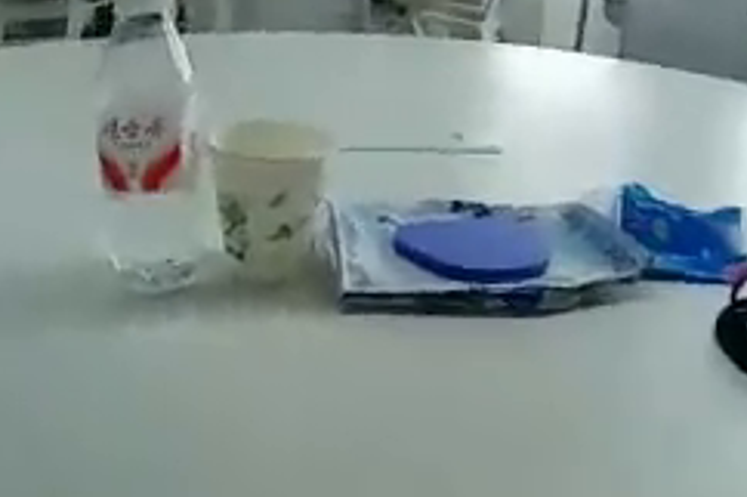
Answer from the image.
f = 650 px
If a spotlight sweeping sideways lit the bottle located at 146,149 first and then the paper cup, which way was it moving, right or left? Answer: right
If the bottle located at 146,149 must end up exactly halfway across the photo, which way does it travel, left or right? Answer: right
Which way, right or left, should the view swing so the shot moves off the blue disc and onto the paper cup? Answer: left
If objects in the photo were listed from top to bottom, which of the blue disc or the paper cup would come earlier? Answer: the paper cup
